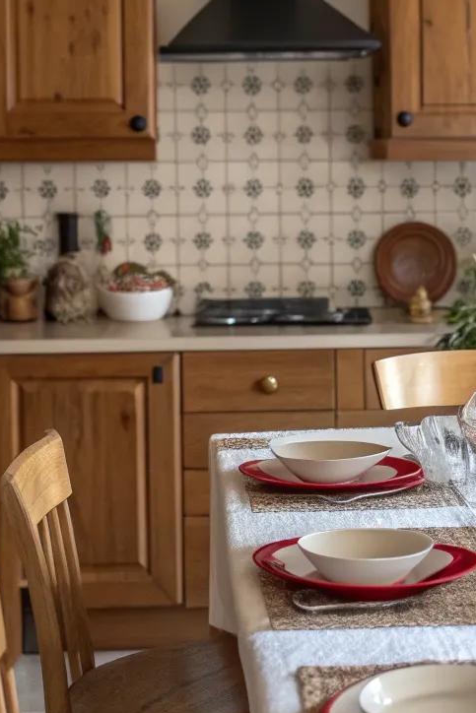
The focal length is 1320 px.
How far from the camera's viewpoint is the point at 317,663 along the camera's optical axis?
1.54 m

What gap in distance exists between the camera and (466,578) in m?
1.80

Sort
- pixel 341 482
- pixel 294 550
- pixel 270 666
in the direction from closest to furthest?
pixel 270 666 < pixel 294 550 < pixel 341 482

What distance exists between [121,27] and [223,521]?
6.38 feet

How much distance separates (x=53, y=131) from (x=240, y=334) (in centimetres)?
78

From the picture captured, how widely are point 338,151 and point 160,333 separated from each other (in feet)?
2.98

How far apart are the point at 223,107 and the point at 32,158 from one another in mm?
693

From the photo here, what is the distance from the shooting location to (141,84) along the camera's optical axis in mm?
3679

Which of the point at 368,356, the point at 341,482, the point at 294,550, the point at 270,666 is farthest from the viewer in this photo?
the point at 368,356

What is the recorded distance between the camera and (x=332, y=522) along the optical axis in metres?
2.06

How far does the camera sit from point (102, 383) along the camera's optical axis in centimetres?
365

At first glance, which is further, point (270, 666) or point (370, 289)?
point (370, 289)

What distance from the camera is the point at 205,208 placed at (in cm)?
416

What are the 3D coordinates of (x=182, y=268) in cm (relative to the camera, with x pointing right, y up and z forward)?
(-17, 28, 418)

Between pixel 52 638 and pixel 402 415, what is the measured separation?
3.20 ft

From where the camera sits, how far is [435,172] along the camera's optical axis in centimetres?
415

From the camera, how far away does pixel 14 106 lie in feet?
12.1

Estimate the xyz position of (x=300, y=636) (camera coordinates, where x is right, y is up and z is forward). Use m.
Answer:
(0.07, -0.33, 1.62)

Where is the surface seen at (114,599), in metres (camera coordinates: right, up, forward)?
(-0.34, -0.66, 3.73)

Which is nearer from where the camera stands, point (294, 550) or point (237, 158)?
point (294, 550)

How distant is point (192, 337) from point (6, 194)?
0.89 metres

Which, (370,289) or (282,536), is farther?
(370,289)

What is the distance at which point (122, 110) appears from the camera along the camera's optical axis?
3696 millimetres
